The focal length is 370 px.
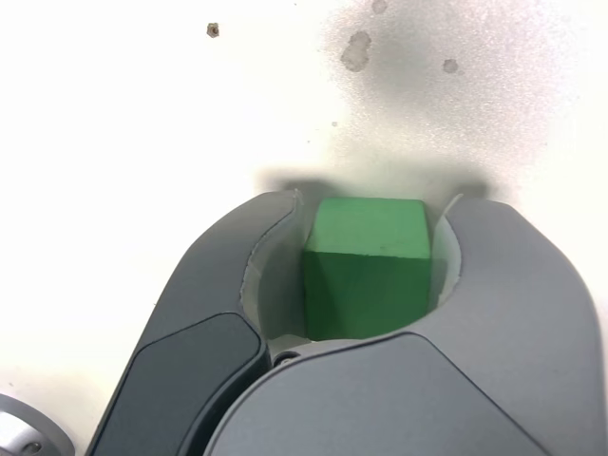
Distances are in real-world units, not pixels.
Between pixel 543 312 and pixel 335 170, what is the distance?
0.09 meters

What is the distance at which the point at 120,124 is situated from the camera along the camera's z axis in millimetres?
150

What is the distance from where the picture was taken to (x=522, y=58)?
0.358 ft

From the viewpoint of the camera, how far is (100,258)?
7.58 inches

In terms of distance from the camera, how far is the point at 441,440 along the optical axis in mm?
48

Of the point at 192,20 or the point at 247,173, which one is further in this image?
the point at 247,173

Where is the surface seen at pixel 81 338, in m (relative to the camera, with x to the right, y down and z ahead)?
(-0.140, 0.070, 0.234)

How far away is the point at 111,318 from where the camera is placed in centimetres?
21.7

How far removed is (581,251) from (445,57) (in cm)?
8.8

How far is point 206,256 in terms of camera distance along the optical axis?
0.09 metres

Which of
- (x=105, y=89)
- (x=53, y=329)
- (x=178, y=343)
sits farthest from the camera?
(x=53, y=329)

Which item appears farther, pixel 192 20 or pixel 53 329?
pixel 53 329

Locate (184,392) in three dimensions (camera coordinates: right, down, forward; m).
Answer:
(-0.020, 0.028, 0.062)

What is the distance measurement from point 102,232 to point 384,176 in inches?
5.46

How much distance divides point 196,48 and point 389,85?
68 millimetres

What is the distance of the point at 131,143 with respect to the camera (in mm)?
153

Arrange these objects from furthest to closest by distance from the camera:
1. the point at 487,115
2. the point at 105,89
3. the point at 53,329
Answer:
the point at 53,329
the point at 105,89
the point at 487,115

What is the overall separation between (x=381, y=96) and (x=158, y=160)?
9.3cm

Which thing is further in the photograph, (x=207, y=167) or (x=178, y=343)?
(x=207, y=167)

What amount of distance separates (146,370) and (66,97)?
132mm

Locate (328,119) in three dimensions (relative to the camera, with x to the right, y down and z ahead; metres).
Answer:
(0.010, -0.039, 0.131)

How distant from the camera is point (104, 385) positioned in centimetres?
25.8

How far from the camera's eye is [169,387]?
0.06m
